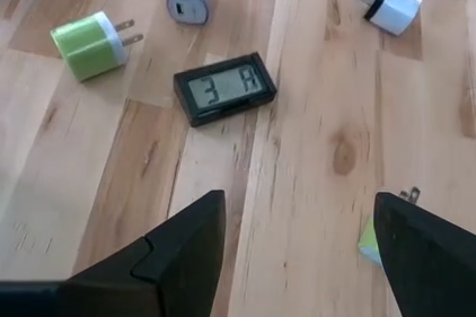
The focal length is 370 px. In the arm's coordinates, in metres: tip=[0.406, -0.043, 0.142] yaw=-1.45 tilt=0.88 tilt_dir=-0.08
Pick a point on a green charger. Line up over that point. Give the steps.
Green charger: at (89, 45)
Going straight down, the gripper lands at: (236, 284)
Error right in the picture: about -0.102 m
Error up in the picture: about 0.127 m
Picture right, in the arm's axes = (cos(yaw), sin(yaw)) = (cos(-1.45), sin(-1.45)) = (0.121, -0.993)
Picture up, in the arm's axes = (-sin(yaw), cos(yaw)) = (0.993, 0.121)
Move = error right * picture right + error up * picture up = -0.102 * (0.121, -0.993) + 0.127 * (0.993, 0.121) = (0.114, 0.117) m
New position = tip + move = (0.406, -0.043) + (0.114, 0.117) = (0.520, 0.074) m
Length of the move = sqrt(0.114^2 + 0.117^2) = 0.163 m
Lined up already (within 0.02 m)? 0.163 >= 0.02, so no
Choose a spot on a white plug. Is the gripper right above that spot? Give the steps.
White plug: at (390, 7)
Going straight down, the gripper lands at: (236, 284)
Error right in the picture: about 0.106 m
Error up in the picture: about 0.206 m
Picture right, in the arm's axes = (cos(yaw), sin(yaw)) = (cos(-1.45), sin(-1.45)) = (0.121, -0.993)
Picture up, in the arm's axes = (-sin(yaw), cos(yaw)) = (0.993, 0.121)
Move = error right * picture right + error up * picture up = 0.106 * (0.121, -0.993) + 0.206 * (0.993, 0.121) = (0.217, -0.080) m
New position = tip + move = (0.406, -0.043) + (0.217, -0.080) = (0.623, -0.123) m
Length of the move = sqrt(0.217^2 + (-0.080)^2) = 0.231 m
Lined up (within 0.02 m)? 0.231 >= 0.02, so no
